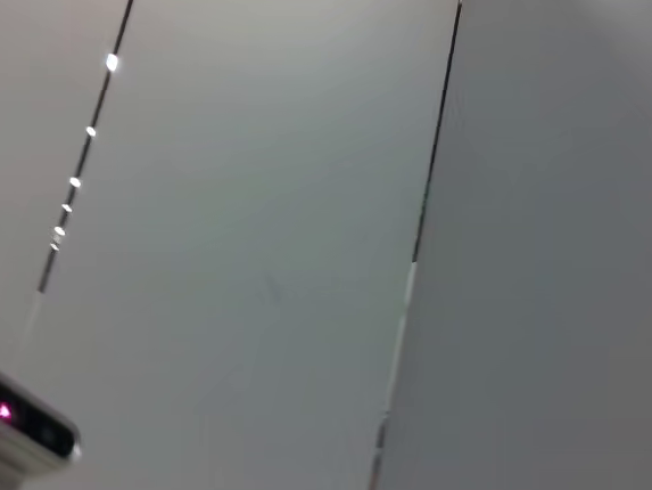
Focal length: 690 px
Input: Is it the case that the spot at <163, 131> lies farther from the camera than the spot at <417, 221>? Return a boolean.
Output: false
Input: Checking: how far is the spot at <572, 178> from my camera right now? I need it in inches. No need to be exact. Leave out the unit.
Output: 31
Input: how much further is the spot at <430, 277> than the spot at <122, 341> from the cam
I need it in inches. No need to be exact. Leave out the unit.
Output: 7
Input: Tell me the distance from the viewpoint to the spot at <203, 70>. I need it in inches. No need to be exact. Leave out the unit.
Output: 31
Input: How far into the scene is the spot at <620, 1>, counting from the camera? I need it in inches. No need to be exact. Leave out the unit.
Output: 32
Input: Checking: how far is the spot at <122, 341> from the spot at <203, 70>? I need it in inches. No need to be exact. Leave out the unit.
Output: 13
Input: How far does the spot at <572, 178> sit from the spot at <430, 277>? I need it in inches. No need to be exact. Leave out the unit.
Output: 9
